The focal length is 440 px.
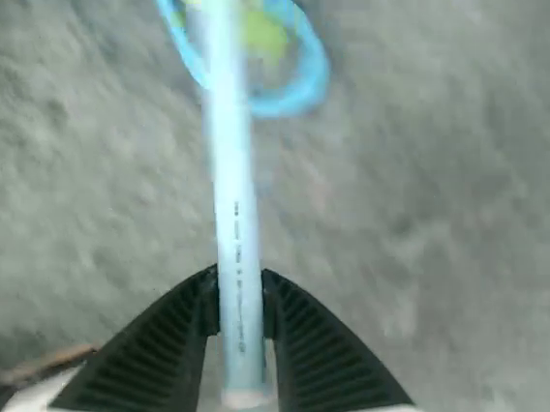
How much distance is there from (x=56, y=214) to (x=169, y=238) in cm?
5.5

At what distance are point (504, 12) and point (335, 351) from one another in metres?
0.172

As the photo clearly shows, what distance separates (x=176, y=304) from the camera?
0.111 meters

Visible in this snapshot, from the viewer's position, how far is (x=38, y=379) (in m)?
0.240

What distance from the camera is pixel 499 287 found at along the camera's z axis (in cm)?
23.6

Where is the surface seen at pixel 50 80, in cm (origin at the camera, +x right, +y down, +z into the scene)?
(-9.7, -5.5, 19.1)

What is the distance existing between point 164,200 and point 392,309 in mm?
134

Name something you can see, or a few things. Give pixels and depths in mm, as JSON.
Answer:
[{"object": "grey table", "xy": [439, 173], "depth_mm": 213}, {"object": "strap", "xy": [229, 173], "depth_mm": 121}]

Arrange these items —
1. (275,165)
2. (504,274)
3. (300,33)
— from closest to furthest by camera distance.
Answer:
1. (300,33)
2. (275,165)
3. (504,274)

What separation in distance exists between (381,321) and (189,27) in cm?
17.6

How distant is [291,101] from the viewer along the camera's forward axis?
0.198 metres

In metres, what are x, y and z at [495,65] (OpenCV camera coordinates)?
(0.098, -0.063, 0.198)

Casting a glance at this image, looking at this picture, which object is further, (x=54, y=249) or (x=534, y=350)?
(x=534, y=350)

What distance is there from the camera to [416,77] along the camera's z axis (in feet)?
0.649

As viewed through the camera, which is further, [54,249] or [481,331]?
[481,331]

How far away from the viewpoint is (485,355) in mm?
251

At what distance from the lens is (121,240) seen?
21.7cm

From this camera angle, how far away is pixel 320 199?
0.215 metres
